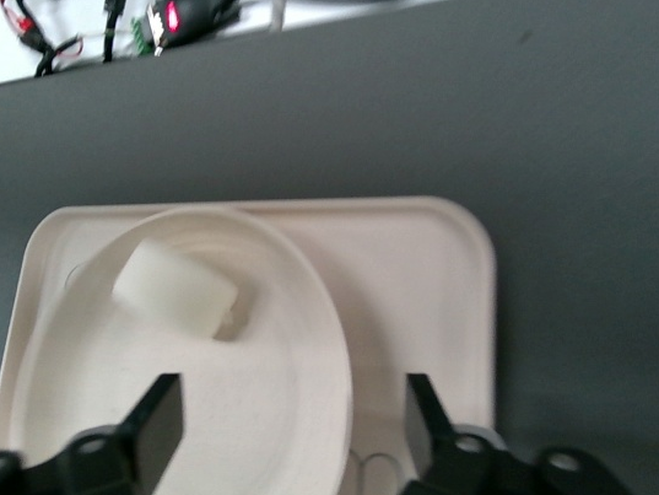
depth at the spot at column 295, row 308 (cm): 26.2
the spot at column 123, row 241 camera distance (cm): 29.8
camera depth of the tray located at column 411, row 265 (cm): 24.4
